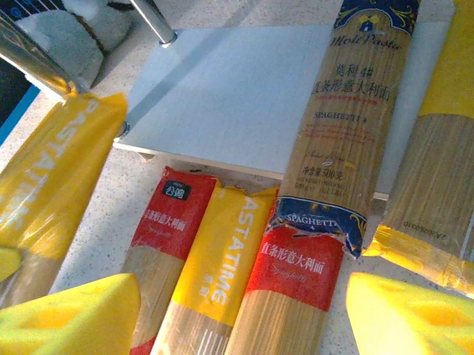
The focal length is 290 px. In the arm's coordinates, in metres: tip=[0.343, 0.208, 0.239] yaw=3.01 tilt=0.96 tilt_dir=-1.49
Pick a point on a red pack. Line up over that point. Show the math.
Red pack: pixel (296, 288)
Spot straight below the gripper: (306, 311)
Error right in the image ~ -0.008 m
Error up in the image ~ 0.019 m
Image right, in the arm's axes = (cos(yaw), sin(yaw)) = (cos(3.01), sin(3.01)) = (-0.991, 0.131)
Image up, in the arm's axes = (-sin(yaw), cos(yaw)) = (-0.131, -0.991)
Move = error right * image right + error up * image up = -0.008 * (-0.991, 0.131) + 0.019 * (-0.131, -0.991) = (0.005, -0.020) m
Target = tip + move = (0.343, 0.208) + (0.005, -0.020) = (0.348, 0.188) m
Distance to move = sqrt(0.005**2 + (-0.020)**2) = 0.021 m
Lined up to begin with (within 0.02 m)? 0.021 >= 0.02, so no
